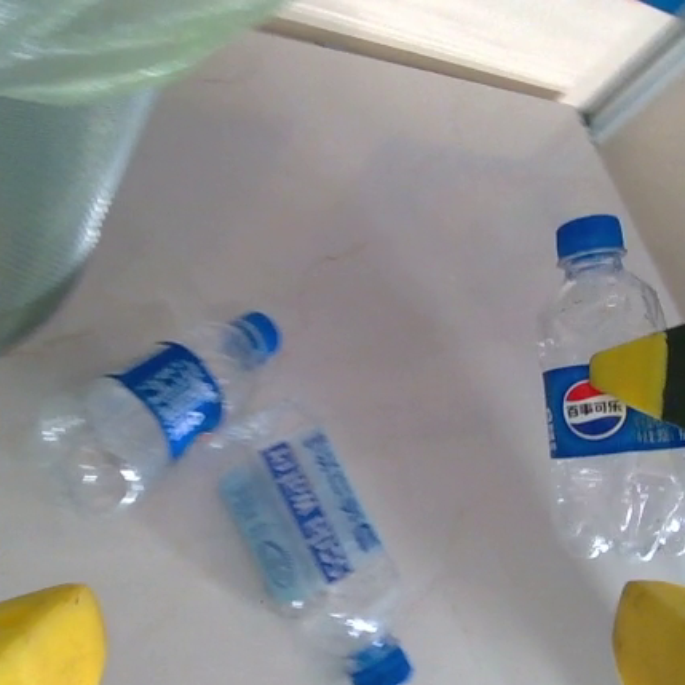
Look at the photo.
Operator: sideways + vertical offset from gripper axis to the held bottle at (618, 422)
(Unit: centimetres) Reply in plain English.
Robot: Shift 11.4 cm right and 6.0 cm down.
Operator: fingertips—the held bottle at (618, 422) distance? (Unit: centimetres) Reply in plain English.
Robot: That's about 21.1 cm.
